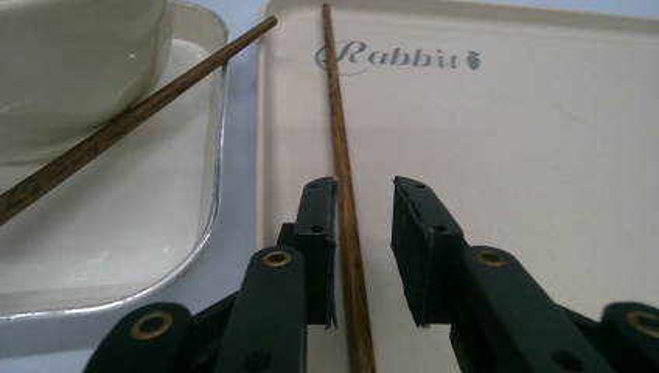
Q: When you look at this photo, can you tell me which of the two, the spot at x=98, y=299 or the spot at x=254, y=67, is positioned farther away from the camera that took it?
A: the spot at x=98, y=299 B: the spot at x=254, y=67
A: B: the spot at x=254, y=67
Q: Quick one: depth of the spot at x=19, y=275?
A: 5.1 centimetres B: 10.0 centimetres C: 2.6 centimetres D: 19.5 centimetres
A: B: 10.0 centimetres
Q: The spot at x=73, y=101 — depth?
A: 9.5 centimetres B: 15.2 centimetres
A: A: 9.5 centimetres
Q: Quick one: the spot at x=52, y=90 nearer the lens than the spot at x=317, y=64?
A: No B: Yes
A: B: Yes
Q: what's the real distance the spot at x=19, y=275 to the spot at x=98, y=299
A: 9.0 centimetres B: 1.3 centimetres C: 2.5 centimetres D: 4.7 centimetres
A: C: 2.5 centimetres
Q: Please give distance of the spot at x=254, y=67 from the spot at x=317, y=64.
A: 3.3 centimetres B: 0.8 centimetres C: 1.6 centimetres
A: A: 3.3 centimetres
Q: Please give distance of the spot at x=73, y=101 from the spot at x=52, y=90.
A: 0.8 centimetres
